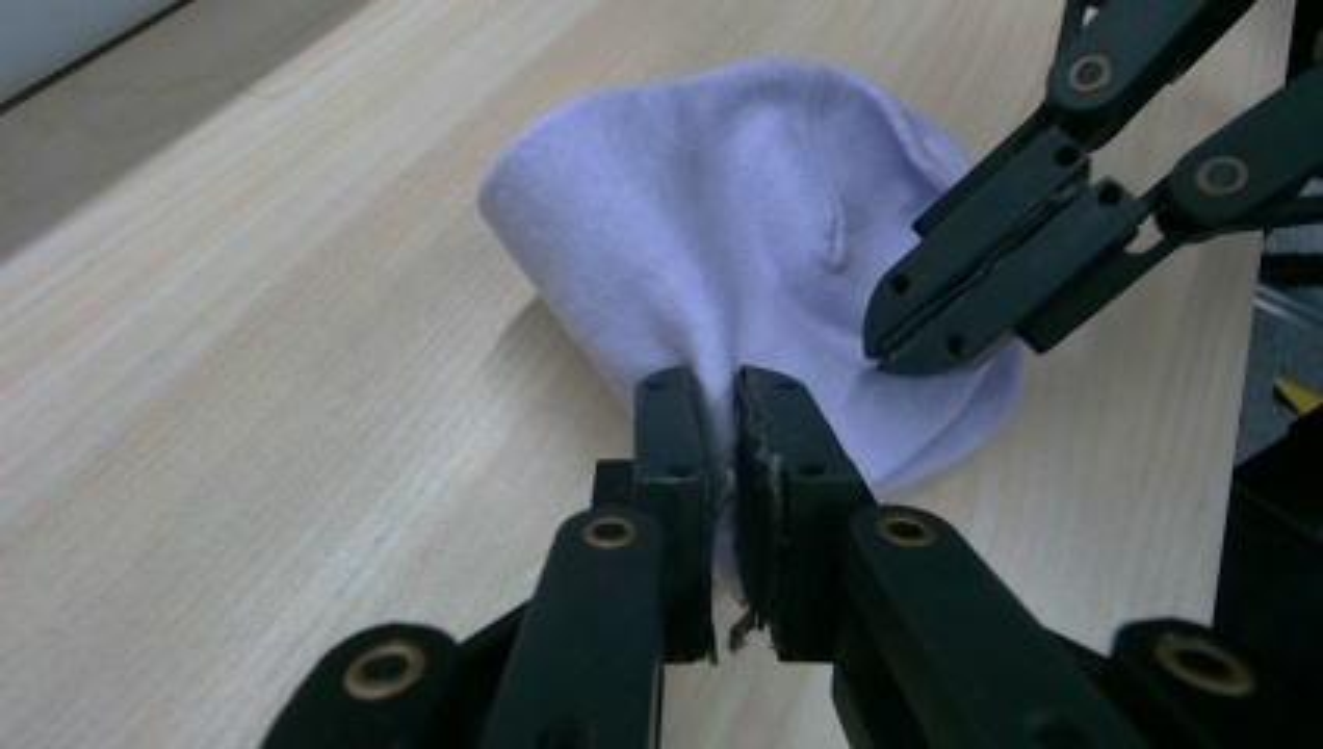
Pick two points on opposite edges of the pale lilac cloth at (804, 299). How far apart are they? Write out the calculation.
True size ~ 8.5 cm
Edges: (650, 86), (930, 473)
Size in the image = sqrt((930 - 650)**2 + (473 - 86)**2) = 478 px
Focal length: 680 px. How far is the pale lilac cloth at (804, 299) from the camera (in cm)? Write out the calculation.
Depth = focal length * true size / size in the image = 680 * 8.5 / 478 = 12.1 cm
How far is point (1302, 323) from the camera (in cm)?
110.1
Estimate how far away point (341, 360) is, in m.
0.130
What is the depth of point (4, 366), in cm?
11.9
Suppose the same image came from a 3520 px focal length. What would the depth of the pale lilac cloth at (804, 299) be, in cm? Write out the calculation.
Depth = focal length * true size / size in the image = 3520 * 8.5 / 478 = 62.6 cm
